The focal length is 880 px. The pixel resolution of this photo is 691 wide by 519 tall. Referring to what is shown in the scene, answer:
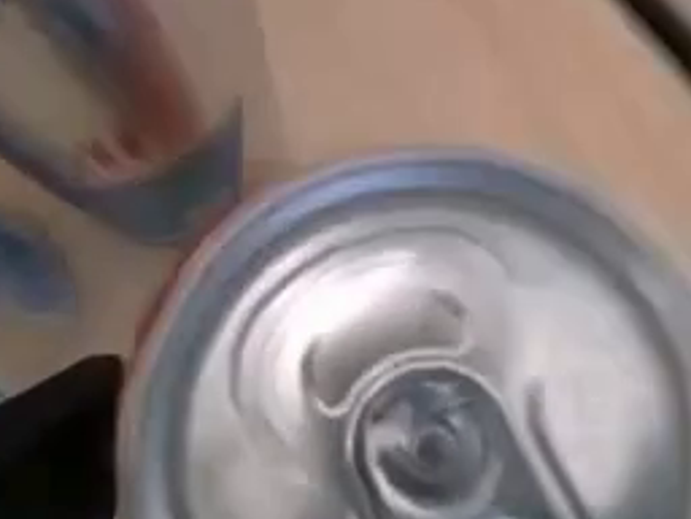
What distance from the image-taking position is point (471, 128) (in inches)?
9.28

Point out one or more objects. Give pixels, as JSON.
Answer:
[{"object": "can", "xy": [433, 450]}]

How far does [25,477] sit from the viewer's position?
8.1 centimetres

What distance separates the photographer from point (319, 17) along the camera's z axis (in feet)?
0.80

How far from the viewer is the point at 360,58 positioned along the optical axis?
0.24 meters

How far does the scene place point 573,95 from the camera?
235 mm

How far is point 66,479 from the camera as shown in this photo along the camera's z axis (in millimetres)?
89

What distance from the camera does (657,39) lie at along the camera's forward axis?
0.781 ft
